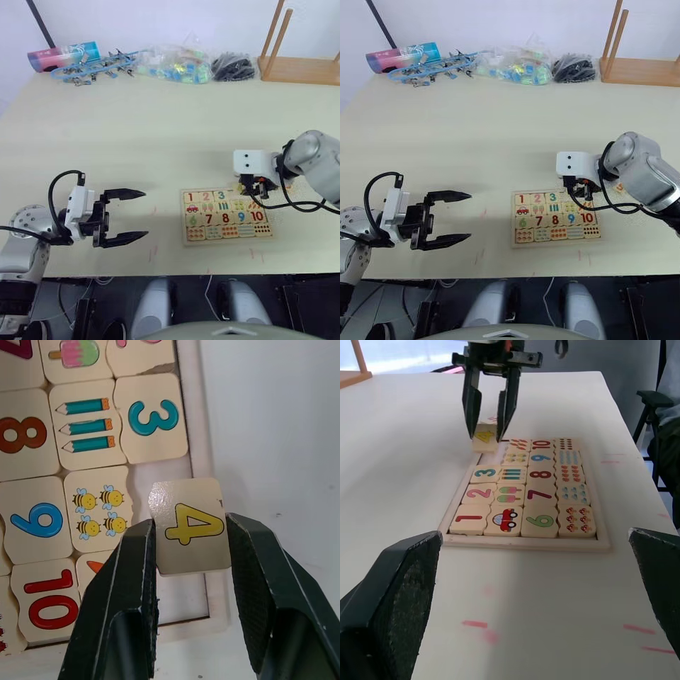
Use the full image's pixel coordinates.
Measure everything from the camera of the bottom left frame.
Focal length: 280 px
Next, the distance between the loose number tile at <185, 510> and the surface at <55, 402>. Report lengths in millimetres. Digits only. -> 71
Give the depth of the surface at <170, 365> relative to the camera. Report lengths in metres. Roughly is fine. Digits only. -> 0.12
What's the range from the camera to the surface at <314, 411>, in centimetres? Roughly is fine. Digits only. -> 13
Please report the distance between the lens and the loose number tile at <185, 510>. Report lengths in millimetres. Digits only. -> 101
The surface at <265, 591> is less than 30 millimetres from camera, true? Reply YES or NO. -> NO.
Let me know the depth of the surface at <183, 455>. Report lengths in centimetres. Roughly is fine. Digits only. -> 12
